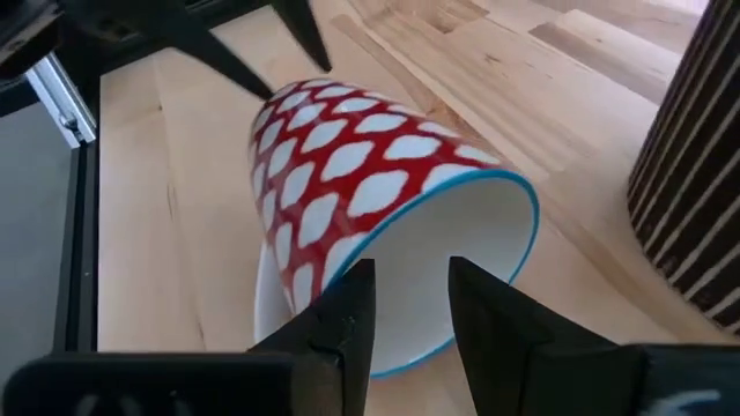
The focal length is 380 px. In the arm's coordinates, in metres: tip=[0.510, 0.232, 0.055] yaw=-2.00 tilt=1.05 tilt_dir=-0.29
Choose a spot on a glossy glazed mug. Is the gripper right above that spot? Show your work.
Glossy glazed mug: pixel (376, 188)
Spot straight below the gripper: (413, 272)
Error right in the picture ≈ -0.004 m
Error up in the picture ≈ 0.008 m
Picture right, in the arm's axes = (cos(yaw), sin(yaw)) = (cos(-2.00), sin(-2.00)) = (-0.416, -0.909)
Picture up, in the arm's axes = (-sin(yaw), cos(yaw)) = (0.909, -0.416)
Move = error right × picture right + error up × picture up = -0.004 × (-0.416, -0.909) + 0.008 × (0.909, -0.416) = (0.009, 0.000) m
New position = tip + move = (0.510, 0.232) + (0.009, 0.000) = (0.519, 0.232) m
Length of the move = √(0.009² + 0.000²) = 0.009 m
Lined up (within 0.02 m)? 0.009 < 0.02, so yes
